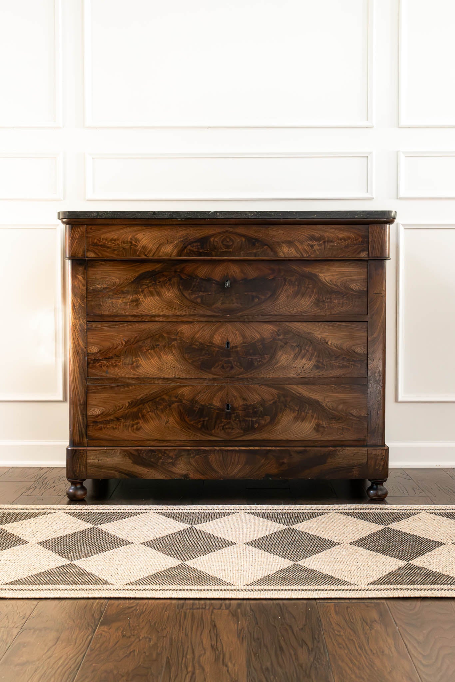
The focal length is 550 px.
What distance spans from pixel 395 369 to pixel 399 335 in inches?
5.3

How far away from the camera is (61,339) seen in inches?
86.5

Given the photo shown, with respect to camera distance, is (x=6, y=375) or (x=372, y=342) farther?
(x=6, y=375)

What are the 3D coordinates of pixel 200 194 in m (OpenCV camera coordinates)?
(-0.11, -0.57, 2.16)

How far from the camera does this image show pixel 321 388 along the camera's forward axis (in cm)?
173

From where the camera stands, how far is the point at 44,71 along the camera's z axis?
85.0 inches

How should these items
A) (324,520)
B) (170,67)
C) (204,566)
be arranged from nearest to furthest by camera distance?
(204,566) < (324,520) < (170,67)

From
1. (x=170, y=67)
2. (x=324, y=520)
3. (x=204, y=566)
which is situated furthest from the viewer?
(x=170, y=67)

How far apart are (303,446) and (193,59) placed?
4.96ft

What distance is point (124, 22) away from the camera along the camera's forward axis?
2127 millimetres

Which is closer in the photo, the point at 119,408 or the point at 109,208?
the point at 119,408

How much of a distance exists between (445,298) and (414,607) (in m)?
1.36

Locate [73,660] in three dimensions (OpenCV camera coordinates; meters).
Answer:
(-0.27, 0.55, 0.96)

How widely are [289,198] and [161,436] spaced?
1050 millimetres

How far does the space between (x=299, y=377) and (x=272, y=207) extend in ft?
2.54

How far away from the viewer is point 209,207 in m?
2.16

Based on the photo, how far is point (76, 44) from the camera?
2.15 m

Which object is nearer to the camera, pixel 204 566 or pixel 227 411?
pixel 204 566

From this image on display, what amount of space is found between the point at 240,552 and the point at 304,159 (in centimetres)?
149

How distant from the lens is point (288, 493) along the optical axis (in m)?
1.89

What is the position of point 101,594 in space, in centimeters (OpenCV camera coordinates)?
(-27, 54, 117)

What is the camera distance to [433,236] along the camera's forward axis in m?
2.16

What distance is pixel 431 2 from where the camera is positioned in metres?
2.12
